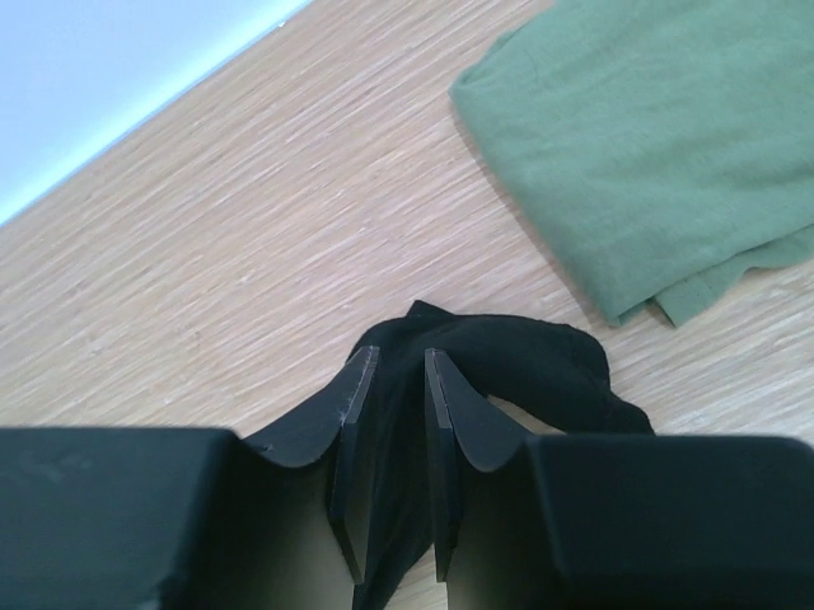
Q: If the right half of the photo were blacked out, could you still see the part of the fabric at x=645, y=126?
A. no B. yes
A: A
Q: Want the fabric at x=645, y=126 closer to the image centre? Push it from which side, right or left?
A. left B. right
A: B
